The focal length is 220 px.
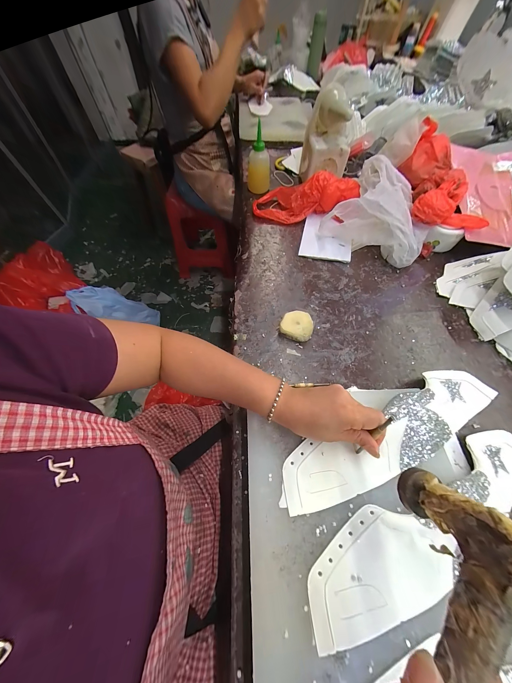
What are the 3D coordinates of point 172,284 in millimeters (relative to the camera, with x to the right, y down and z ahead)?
(-560, -383, 1456)

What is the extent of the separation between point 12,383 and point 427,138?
2.970 feet

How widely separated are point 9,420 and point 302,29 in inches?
74.80

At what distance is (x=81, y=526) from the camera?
0.17 meters

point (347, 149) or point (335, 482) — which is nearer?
point (335, 482)

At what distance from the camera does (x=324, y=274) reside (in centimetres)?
52.0

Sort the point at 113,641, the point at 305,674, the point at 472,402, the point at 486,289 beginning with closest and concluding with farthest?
the point at 113,641 → the point at 305,674 → the point at 472,402 → the point at 486,289

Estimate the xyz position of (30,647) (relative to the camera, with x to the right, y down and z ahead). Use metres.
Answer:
(-0.131, 0.178, 0.127)

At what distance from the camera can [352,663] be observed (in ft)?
0.68

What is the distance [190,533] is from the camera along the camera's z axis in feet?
0.97

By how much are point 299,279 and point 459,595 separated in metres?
0.48

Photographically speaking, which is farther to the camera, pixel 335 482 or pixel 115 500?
pixel 335 482

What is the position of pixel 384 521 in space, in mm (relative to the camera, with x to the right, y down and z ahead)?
(148, 208, 252)

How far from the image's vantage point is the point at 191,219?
3.832 feet

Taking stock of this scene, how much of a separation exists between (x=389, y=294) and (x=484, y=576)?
47.3cm

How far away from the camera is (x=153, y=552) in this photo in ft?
0.67

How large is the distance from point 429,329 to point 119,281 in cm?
170.1

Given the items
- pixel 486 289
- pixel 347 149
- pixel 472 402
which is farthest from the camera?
pixel 347 149

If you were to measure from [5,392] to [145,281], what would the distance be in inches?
58.49

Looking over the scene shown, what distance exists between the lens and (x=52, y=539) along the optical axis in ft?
0.49

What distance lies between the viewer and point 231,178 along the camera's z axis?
0.98 m

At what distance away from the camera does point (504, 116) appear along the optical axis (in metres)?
0.60

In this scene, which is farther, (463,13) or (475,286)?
(463,13)
